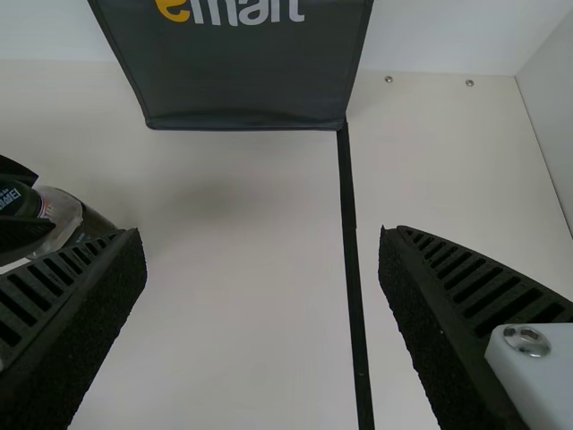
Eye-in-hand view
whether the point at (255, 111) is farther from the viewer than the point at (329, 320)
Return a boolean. true
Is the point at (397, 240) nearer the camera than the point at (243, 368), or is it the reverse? Should be the point at (397, 240).
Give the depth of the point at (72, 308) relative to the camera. That's 7.6 cm.
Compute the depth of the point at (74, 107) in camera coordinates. It's roughly 53.6 cm from the lens.
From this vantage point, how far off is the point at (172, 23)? I'd estimate 36.4 cm.
